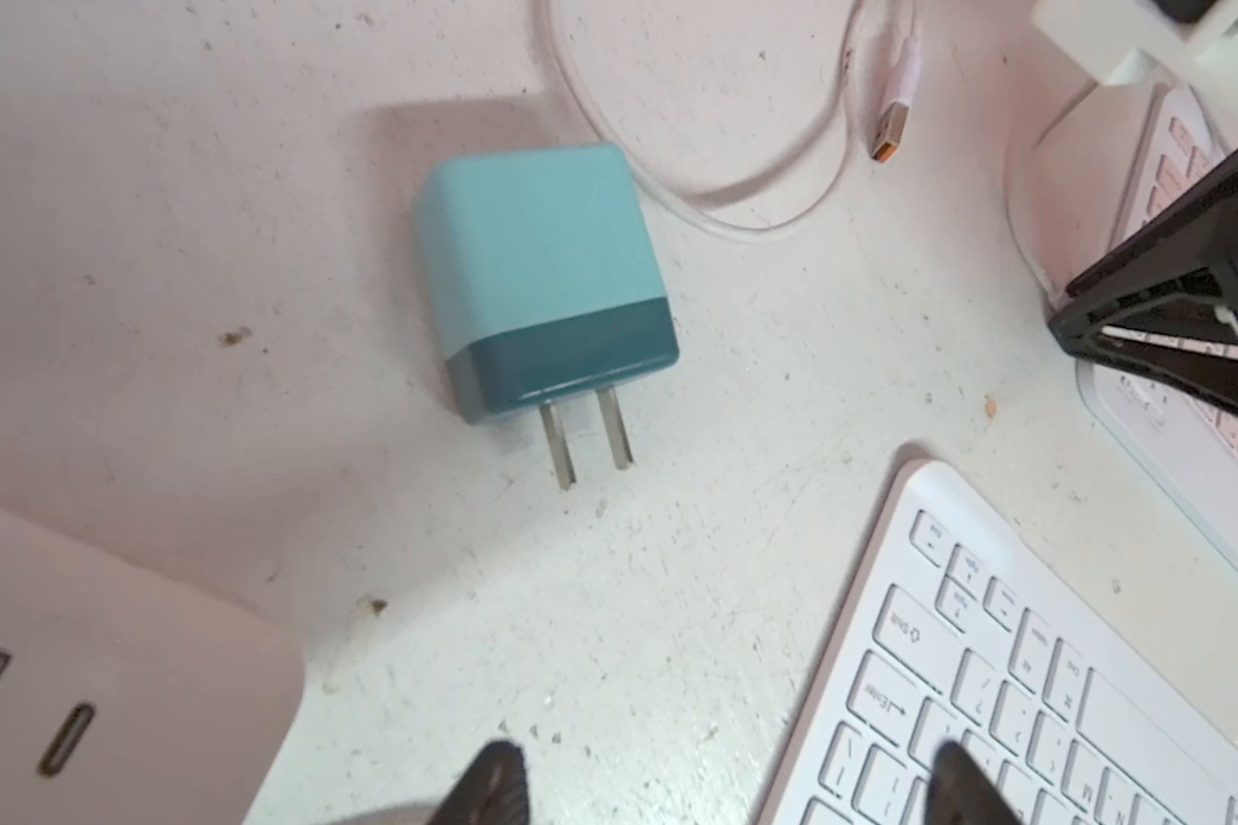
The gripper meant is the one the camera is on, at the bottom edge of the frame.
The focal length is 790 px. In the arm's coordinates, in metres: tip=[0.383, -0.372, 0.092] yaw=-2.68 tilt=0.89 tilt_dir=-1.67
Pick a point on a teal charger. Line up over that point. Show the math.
Teal charger: pixel (549, 302)
Spot straight below the gripper: (510, 697)
Error right in the picture ≈ -0.007 m (measured parallel to the ground, though from here the point appears right of the landing spot)
Error up in the picture ≈ 0.067 m
Picture right, in the arm's axes = (cos(yaw), sin(yaw)) = (cos(-2.68), sin(-2.68)) = (-0.895, -0.445)
Picture up, in the arm's axes = (-sin(yaw), cos(yaw)) = (0.445, -0.895)
Move = error right · picture right + error up · picture up = -0.007 · (-0.895, -0.445) + 0.067 · (0.445, -0.895) = (0.036, -0.057) m
New position = tip + move = (0.383, -0.372) + (0.036, -0.057) = (0.419, -0.429) m
Distance to move = √(0.036² + (-0.057)²) = 0.067 m
Lined up before the move (within 0.02 m)? 0.067 ≥ 0.02, so no
